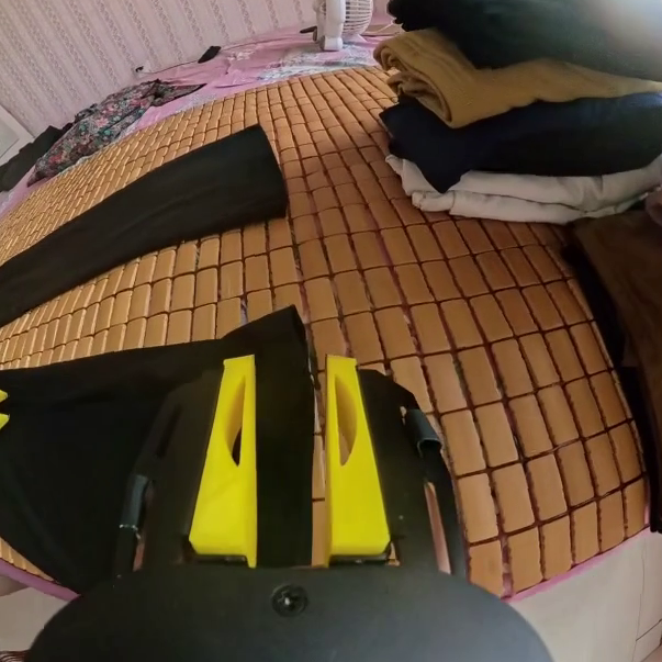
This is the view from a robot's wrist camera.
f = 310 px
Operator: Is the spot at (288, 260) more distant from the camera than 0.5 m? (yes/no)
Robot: No
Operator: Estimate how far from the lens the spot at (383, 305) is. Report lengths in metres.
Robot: Maybe 0.214 m.
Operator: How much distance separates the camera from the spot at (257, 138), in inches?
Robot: The depth is 14.3 in.
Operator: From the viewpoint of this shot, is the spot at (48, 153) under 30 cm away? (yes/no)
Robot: No
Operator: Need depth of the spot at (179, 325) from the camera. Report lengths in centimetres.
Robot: Close to 22.5 cm.
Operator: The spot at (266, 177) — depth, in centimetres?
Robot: I'd estimate 30.8 cm.
